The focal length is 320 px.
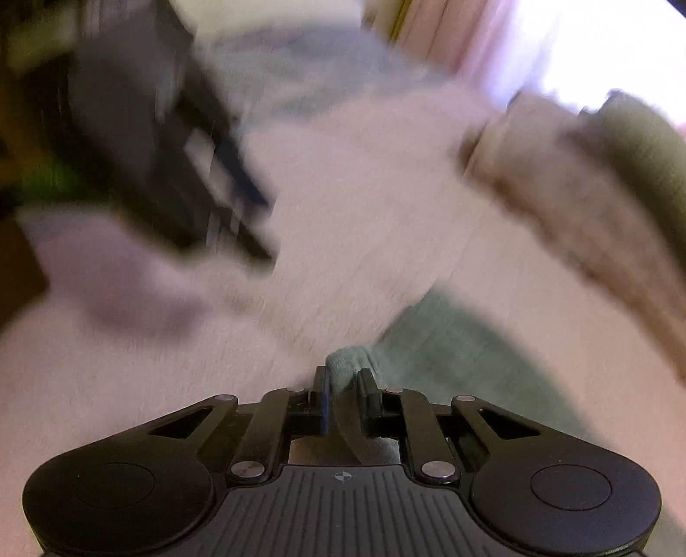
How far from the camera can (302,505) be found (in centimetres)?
4.6

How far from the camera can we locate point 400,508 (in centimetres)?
4.5

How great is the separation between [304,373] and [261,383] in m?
0.025

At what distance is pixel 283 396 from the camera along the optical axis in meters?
0.090

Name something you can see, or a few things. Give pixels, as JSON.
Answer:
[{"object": "green cushion", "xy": [644, 158]}, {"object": "green pants", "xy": [457, 354]}]

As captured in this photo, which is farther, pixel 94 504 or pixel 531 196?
pixel 531 196

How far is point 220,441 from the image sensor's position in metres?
0.067

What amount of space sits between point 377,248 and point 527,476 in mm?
219

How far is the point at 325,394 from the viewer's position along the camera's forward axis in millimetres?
103

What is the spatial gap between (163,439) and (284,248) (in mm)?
184

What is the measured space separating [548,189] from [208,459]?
0.437 meters

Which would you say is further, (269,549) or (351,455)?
(351,455)

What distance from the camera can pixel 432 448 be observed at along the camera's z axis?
6.3cm

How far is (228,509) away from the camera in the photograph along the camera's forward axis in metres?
0.043

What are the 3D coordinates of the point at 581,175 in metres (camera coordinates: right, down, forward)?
(0.316, -0.142, 0.330)

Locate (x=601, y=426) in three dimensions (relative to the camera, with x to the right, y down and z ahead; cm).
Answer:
(23.2, 12.7, 19.7)

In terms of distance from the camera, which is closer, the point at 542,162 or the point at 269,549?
the point at 269,549

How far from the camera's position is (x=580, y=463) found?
0.047 meters
